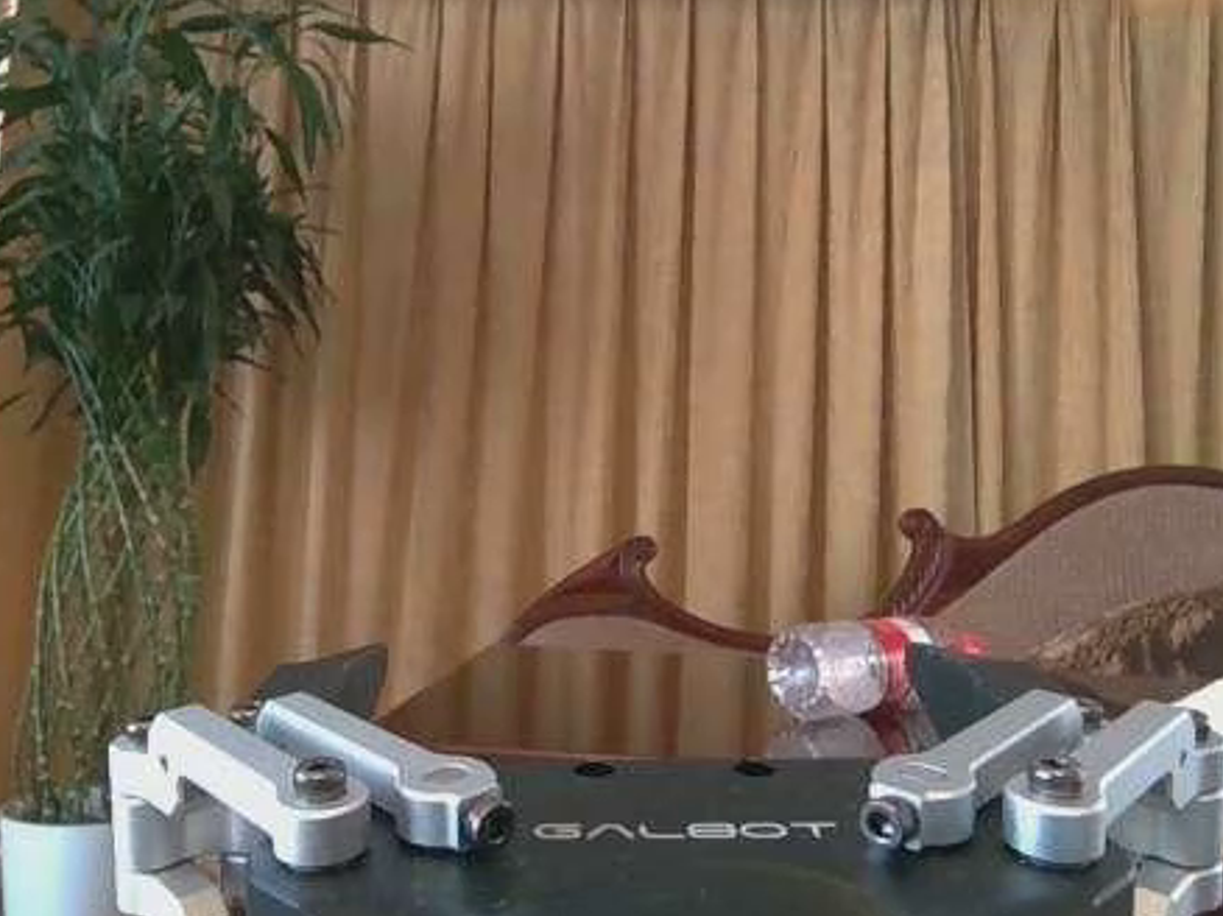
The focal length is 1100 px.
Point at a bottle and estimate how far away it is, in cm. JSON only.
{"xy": [833, 668], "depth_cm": 73.8}
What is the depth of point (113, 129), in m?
2.08
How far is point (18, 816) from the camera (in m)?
1.98
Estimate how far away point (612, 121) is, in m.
2.84
